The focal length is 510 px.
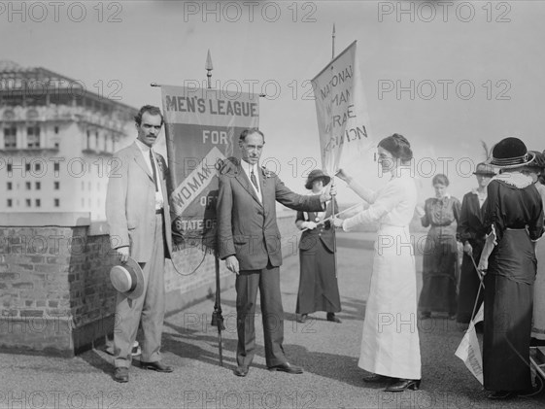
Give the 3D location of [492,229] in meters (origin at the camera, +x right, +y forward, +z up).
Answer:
(1.57, 3.63, -0.18)

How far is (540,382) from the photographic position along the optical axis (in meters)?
3.65

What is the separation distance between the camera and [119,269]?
4031 millimetres

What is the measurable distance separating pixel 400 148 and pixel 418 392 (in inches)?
71.1

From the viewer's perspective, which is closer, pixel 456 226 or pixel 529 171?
pixel 529 171

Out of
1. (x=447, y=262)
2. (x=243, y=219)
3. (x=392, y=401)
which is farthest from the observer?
(x=447, y=262)

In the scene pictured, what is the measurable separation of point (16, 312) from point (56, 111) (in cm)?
1006

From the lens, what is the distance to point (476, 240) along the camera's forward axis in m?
5.68

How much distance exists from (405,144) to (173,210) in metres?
2.12

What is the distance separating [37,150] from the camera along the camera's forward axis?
1384 centimetres

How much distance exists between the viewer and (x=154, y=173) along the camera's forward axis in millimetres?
4407

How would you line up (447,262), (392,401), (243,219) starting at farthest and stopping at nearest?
(447,262) > (243,219) > (392,401)

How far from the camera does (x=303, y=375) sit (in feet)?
13.5

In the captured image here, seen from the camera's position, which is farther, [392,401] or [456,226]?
[456,226]

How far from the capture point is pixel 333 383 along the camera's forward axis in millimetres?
3928

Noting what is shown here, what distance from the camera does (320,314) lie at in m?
6.96

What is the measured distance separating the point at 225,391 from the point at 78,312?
1845 mm

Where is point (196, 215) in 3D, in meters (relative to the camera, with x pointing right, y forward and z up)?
(-0.70, 4.69, -0.10)

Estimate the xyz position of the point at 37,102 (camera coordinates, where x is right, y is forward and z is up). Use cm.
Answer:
(-605, 1319, 263)

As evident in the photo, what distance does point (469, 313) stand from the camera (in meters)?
6.03

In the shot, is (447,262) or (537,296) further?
(447,262)

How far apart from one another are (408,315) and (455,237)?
10.6 feet

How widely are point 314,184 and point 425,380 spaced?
321cm
